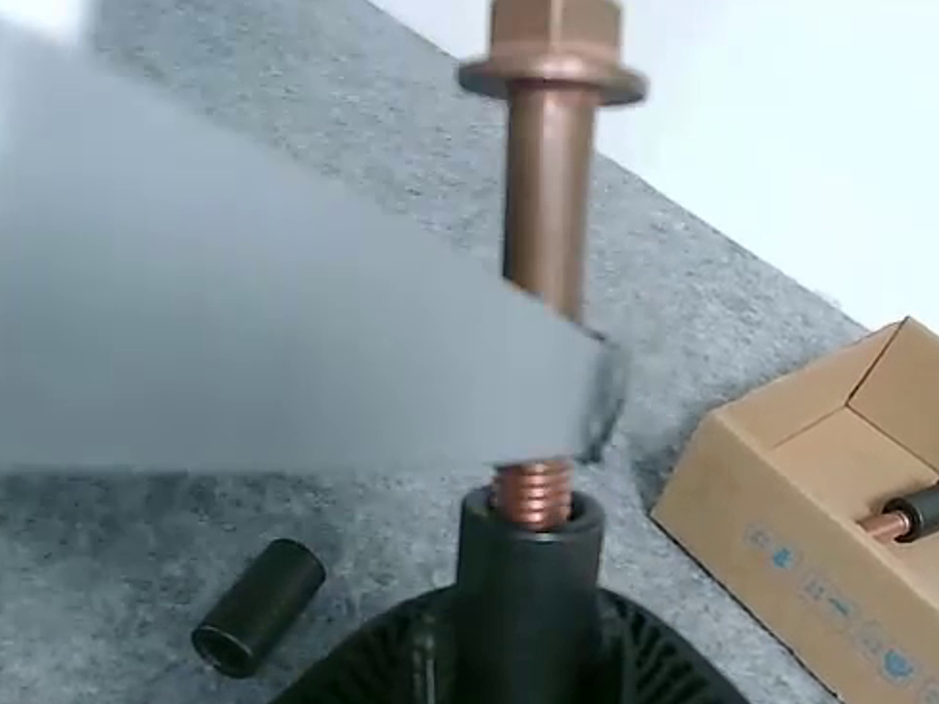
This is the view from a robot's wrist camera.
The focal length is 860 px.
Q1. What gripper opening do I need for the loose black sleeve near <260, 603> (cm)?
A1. 1.8

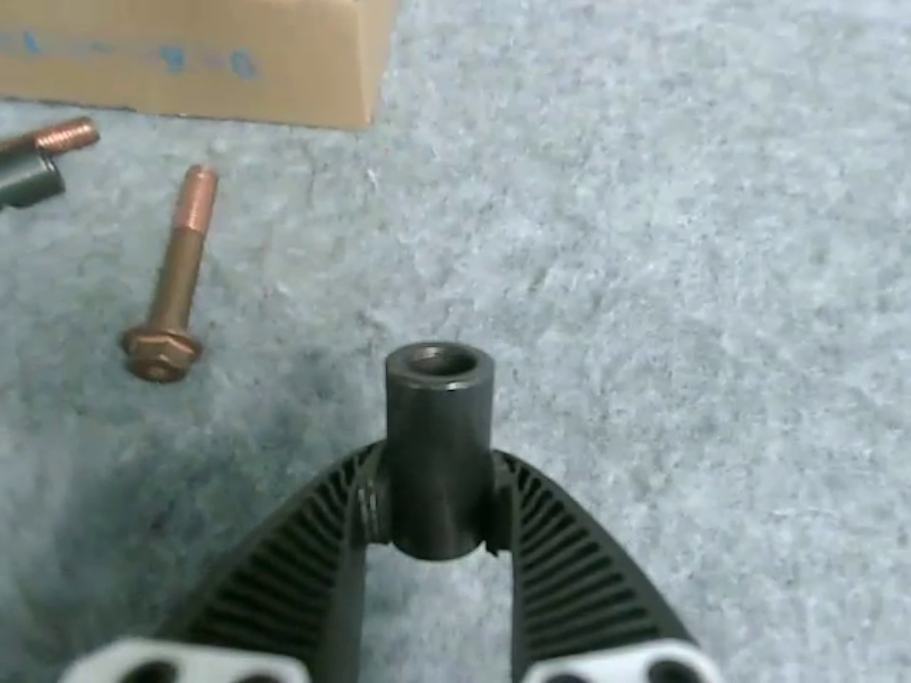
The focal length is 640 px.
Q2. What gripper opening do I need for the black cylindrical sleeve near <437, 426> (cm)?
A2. 1.8

